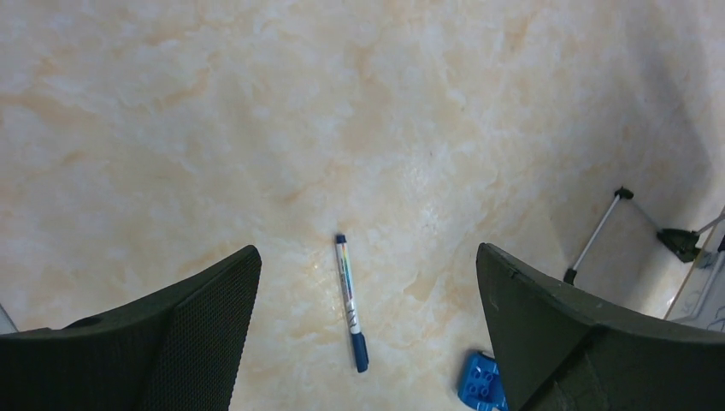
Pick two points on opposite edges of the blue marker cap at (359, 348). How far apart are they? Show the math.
True size ≈ 3.9 cm
Endpoints: (357, 334), (363, 371)
Apparent size = sqrt((363 - 357)^2 + (371 - 334)^2) = 37 px
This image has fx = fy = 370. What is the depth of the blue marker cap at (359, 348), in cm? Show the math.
Depth = focal length * true size / apparent size = 370 * 3.9 / 37 = 39.0 cm
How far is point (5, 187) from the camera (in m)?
0.289
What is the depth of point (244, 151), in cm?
34.2
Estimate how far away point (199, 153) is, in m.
0.330
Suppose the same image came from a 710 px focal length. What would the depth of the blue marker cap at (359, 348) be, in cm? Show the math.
Depth = focal length * true size / apparent size = 710 * 3.9 / 37 = 74.8 cm
